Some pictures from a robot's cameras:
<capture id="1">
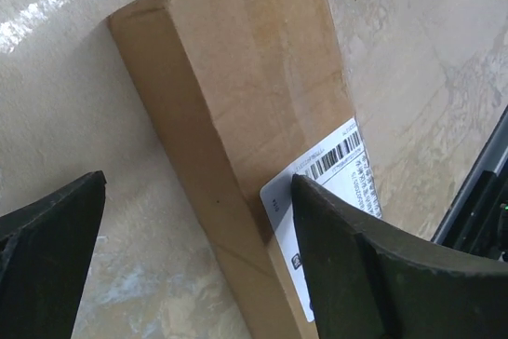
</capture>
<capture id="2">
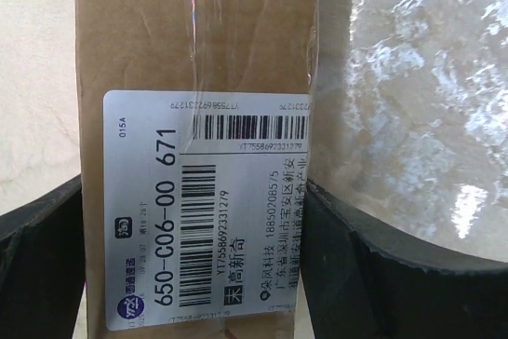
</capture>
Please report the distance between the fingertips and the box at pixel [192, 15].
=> approximately 6.9cm
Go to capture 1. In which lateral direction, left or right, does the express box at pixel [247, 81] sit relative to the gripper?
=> right
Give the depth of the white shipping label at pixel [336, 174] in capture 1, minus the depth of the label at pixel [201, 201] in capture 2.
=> 5.4cm
